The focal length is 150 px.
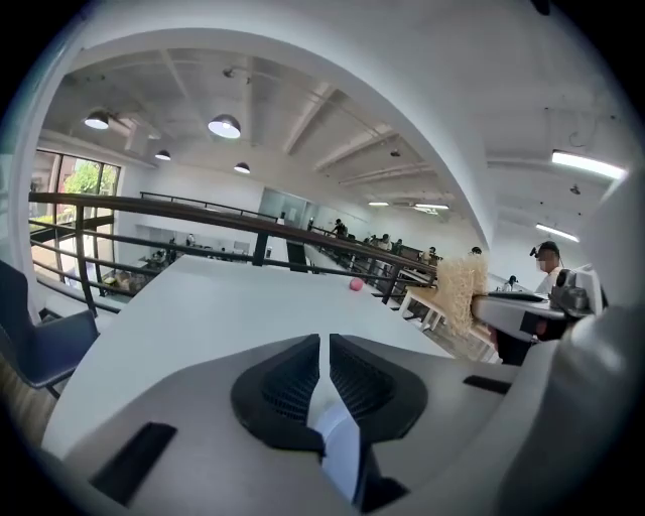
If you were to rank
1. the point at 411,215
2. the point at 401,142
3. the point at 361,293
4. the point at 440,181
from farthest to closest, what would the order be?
the point at 411,215, the point at 440,181, the point at 401,142, the point at 361,293

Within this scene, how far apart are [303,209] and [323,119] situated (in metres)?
3.886

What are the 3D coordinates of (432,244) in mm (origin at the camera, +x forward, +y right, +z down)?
(4749, 3969, -587)

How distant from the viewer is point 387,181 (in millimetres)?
4822

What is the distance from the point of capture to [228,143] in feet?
13.848

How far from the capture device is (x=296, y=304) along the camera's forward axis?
556mm

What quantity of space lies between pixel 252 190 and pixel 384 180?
195.53 inches

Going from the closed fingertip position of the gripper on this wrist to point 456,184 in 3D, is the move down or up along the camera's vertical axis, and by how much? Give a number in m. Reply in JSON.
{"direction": "up", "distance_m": 1.035}

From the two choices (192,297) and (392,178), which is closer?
(192,297)

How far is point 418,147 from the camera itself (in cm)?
116.5

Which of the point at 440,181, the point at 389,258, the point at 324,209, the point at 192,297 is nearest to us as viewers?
the point at 192,297

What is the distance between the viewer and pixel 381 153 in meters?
3.549

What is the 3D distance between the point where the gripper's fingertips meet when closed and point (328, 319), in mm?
437

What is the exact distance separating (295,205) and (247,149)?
2.955 m

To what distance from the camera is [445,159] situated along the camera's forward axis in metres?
1.196

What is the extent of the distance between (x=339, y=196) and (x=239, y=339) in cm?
708.7

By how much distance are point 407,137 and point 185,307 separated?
1904mm

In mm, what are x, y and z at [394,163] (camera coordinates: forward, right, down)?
(3764, 2118, -2825)

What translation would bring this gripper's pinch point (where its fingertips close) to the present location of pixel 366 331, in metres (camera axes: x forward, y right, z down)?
(0.396, 0.151, 0.198)

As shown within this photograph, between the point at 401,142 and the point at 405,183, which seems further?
the point at 405,183

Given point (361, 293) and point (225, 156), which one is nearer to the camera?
point (361, 293)

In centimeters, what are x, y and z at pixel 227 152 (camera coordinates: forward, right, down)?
(436.3, -343.0, -394.5)

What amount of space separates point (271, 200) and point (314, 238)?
588.8cm

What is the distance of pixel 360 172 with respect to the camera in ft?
16.969

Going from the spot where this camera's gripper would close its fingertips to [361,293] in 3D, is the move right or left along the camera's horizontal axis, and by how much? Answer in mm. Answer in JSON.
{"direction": "right", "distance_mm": 217}

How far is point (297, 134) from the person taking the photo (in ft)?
12.240

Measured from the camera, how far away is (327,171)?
591.1 cm
